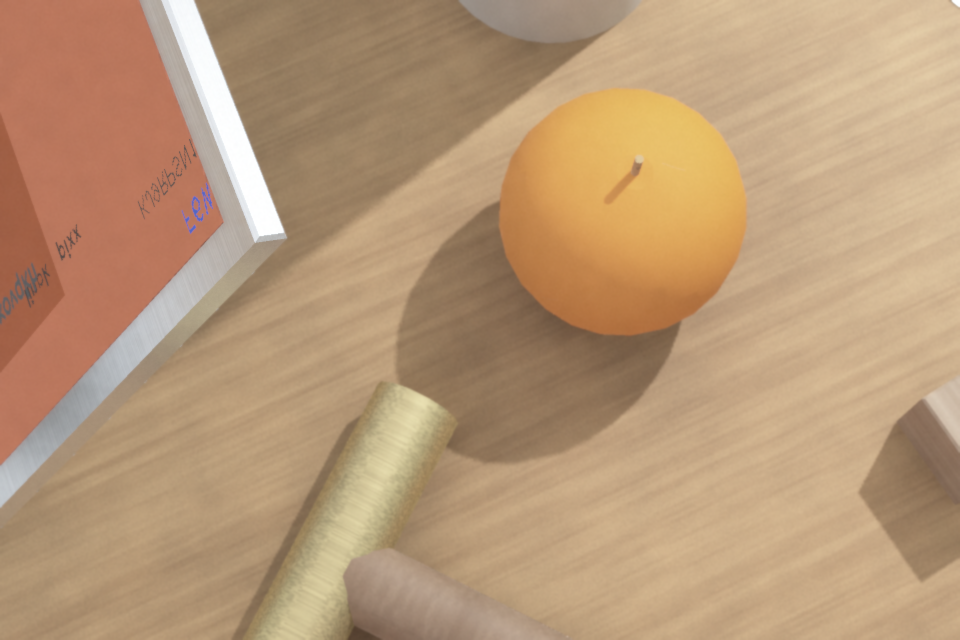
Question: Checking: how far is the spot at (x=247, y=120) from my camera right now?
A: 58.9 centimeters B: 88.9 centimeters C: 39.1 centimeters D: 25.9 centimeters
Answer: A

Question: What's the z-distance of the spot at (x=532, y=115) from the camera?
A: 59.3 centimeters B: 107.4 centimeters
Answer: A

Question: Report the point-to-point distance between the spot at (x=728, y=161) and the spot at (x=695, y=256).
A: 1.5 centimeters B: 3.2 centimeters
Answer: B

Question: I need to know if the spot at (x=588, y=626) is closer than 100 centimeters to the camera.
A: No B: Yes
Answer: B

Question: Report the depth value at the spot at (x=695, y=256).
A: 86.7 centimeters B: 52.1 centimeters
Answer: B

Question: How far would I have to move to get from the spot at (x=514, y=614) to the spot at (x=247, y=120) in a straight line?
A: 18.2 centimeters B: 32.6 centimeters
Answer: A

